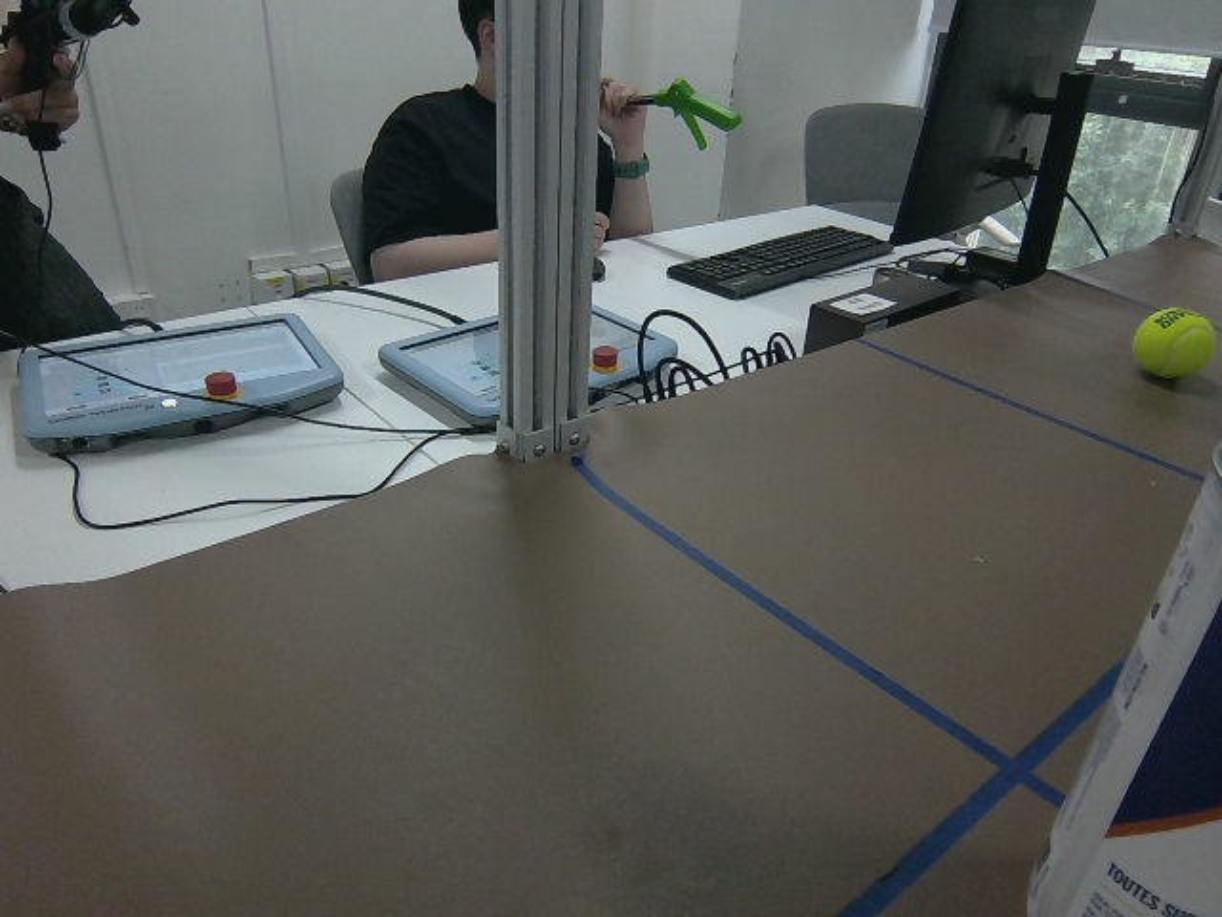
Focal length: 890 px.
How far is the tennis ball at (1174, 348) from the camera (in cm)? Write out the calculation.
Real size ≈ 6.6 cm
Opposite edges: (1174, 308), (1174, 377)
Apparent size = 377 − 308 = 69 px
Distance = focal length × real size ÷ apparent size = 890 × 6.6 ÷ 69 = 85.1 cm
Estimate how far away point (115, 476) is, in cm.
80.0
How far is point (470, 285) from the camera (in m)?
1.285
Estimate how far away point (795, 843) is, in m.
0.384
